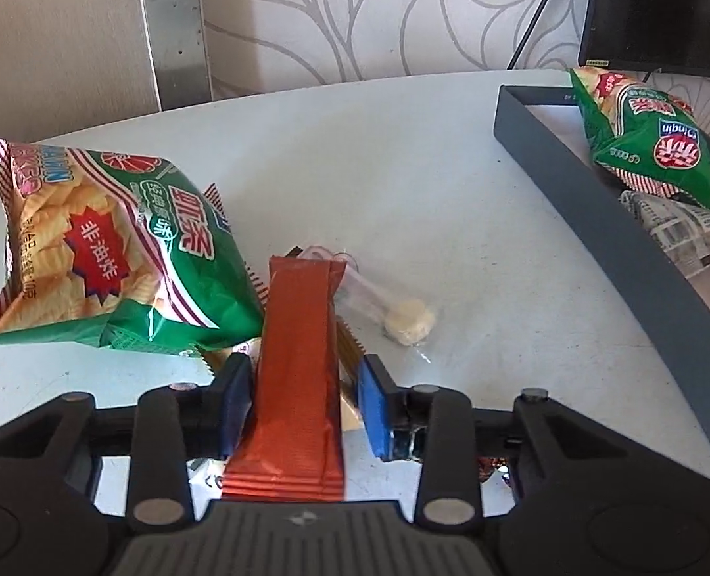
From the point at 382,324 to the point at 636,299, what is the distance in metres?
0.134

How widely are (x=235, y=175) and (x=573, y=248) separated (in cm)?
21.3

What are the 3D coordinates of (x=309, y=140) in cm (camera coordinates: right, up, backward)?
(-3.1, 10.5, -33.7)

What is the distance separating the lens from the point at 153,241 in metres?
0.160

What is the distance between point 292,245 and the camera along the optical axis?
0.840 ft

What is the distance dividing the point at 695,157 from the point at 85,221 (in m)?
0.332

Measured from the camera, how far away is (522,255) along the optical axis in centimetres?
25.7

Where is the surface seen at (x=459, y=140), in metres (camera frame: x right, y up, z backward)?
(0.079, 0.108, -0.346)

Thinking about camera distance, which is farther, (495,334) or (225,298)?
(495,334)

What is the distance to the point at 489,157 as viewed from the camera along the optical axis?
1.077 ft

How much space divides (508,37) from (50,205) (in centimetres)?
59.9

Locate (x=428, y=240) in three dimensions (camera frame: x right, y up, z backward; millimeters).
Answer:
(40, 25, -262)

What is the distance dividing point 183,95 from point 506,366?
15.27 inches

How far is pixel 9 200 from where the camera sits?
0.449ft

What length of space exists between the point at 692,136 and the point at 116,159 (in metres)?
0.324

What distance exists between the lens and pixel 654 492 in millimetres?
60

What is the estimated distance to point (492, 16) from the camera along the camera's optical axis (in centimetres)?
53.1

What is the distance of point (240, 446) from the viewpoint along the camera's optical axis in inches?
5.00

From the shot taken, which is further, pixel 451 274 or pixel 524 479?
pixel 451 274

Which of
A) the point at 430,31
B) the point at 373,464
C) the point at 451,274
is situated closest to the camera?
the point at 373,464

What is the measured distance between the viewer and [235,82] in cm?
49.7

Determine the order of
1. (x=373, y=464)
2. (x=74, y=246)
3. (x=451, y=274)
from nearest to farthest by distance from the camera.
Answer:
(x=74, y=246), (x=373, y=464), (x=451, y=274)

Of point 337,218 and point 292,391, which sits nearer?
point 292,391
